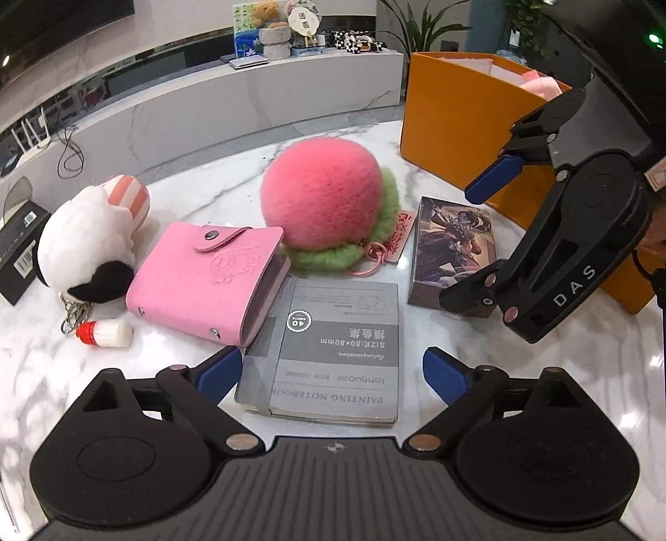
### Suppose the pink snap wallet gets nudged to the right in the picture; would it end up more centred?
yes

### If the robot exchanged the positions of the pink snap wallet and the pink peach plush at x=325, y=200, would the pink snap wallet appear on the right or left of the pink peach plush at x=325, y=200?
right

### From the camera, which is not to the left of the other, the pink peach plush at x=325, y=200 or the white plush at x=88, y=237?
the pink peach plush

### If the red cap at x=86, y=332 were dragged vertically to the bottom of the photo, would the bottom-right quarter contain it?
no

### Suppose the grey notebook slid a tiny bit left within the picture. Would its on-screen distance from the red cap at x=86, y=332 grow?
no

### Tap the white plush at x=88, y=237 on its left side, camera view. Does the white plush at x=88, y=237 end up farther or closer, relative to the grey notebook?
closer

